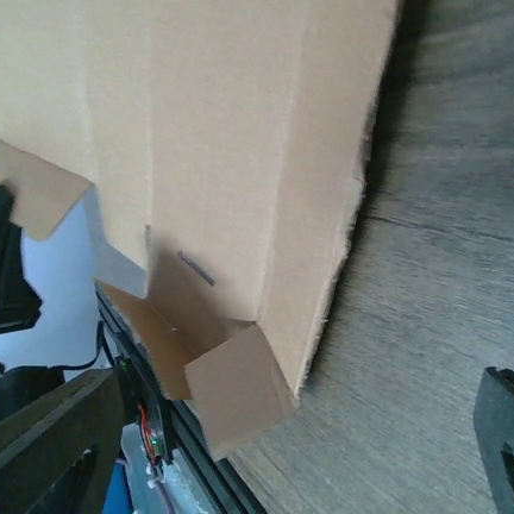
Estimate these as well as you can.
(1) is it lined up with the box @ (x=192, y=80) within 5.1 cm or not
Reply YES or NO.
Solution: NO
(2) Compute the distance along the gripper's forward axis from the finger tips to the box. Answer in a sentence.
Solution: For the fingertips to be even with the box, the arm must advance 12.6 cm.
